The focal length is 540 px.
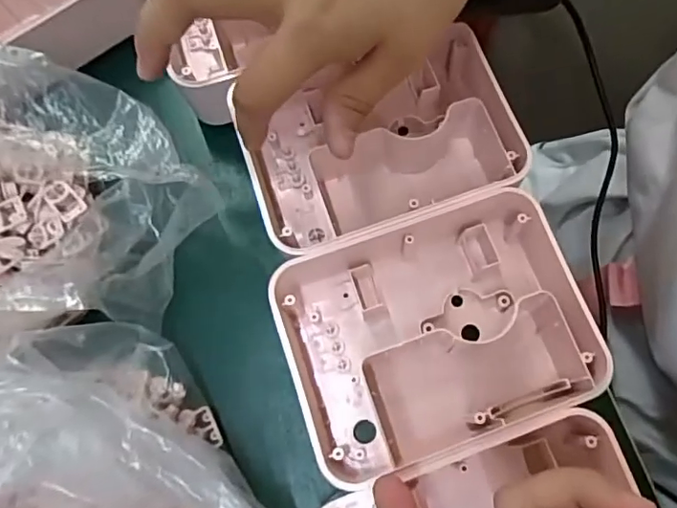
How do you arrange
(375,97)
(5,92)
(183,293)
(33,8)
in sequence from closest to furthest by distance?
(375,97) → (5,92) → (183,293) → (33,8)

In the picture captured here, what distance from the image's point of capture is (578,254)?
38.0cm

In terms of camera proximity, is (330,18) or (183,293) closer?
(330,18)

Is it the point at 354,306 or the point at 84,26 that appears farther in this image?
the point at 84,26

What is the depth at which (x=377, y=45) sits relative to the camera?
20.4 centimetres

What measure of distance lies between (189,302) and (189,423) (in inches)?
2.51

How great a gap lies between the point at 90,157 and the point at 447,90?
0.179 m

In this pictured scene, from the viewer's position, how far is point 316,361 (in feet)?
0.867

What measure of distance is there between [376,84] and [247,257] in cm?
11.6

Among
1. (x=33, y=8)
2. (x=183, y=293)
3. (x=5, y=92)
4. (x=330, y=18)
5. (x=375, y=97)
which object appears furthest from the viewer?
(x=33, y=8)

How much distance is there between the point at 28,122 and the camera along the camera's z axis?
0.253m

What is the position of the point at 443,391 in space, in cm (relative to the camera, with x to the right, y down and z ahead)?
(5.0, 6.6, 25.6)

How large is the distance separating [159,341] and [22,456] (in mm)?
78

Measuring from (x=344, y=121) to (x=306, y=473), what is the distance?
0.159m

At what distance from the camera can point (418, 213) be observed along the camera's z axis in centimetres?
24.4

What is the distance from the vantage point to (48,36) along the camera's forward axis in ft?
0.953

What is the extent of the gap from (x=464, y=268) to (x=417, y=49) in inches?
4.38

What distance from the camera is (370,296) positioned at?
0.269 meters

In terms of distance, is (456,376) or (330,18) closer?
(330,18)

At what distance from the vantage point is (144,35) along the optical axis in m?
0.211

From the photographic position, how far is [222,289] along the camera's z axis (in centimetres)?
28.6

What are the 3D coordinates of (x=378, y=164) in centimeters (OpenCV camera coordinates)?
(2.2, -4.8, 29.0)

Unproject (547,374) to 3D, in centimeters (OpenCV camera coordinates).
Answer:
(9.9, 5.7, 24.9)
